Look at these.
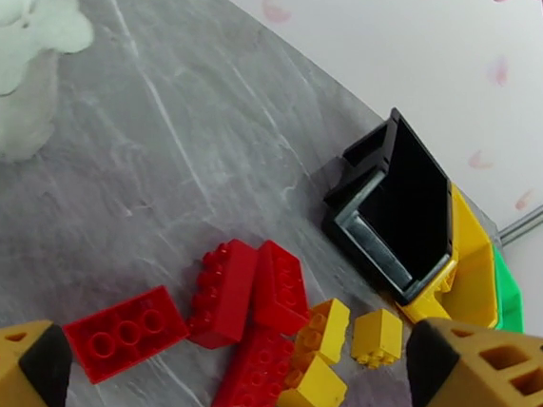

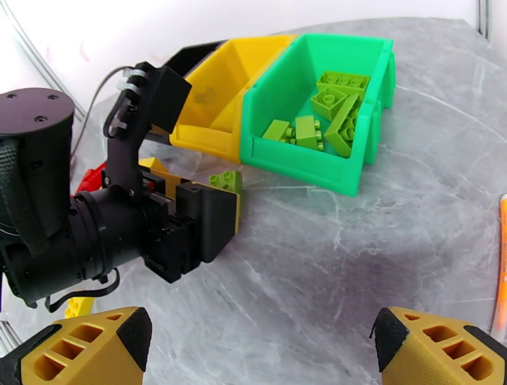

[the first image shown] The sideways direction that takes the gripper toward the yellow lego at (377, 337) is right.
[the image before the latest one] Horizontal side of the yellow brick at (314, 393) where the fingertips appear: left
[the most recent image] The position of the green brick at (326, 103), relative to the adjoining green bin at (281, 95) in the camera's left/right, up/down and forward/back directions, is 5.2 cm to the right, 0.5 cm down and 0.7 cm forward.
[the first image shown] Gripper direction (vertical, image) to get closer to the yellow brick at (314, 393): down.
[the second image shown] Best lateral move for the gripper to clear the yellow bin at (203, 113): right.
